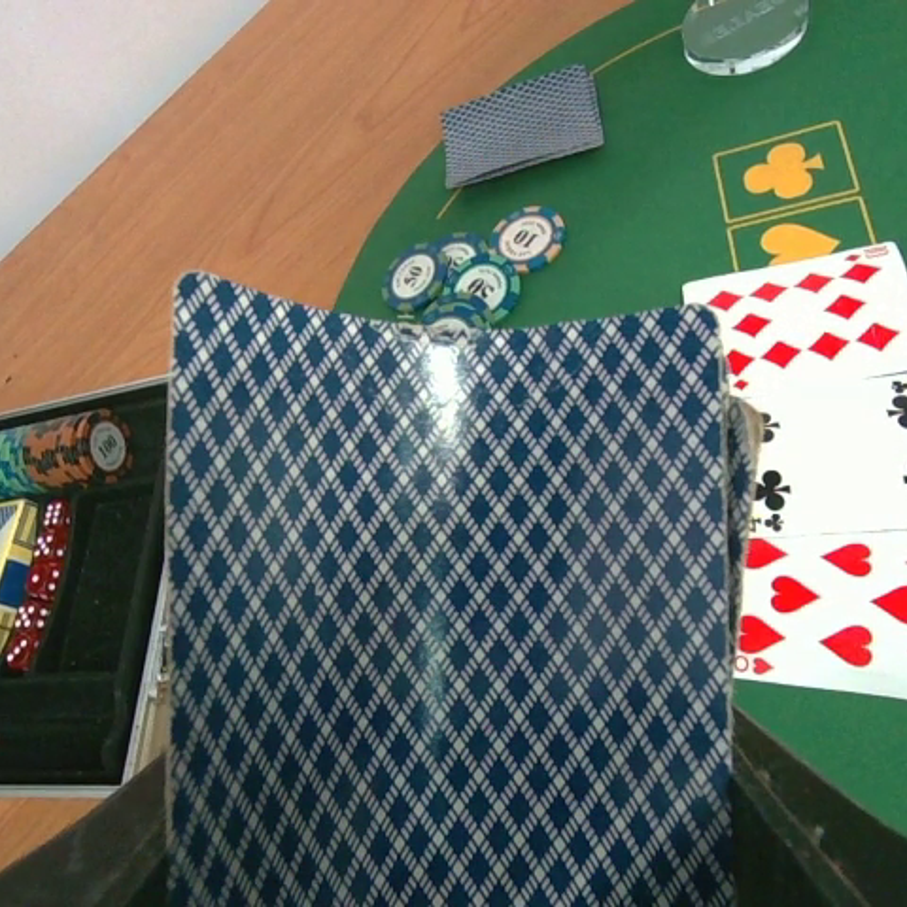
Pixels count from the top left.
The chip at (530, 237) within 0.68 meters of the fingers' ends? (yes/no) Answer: yes
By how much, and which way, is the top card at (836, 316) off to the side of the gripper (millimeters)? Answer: right by 145 millimeters
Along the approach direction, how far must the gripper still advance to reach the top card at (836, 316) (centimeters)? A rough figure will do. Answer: 22 centimeters
